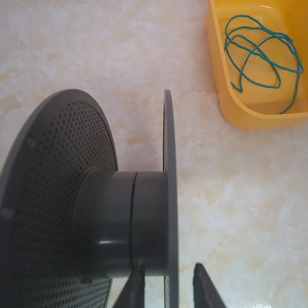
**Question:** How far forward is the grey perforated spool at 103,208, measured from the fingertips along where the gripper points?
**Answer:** 2.6 centimeters

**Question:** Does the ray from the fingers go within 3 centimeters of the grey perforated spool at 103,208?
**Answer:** No

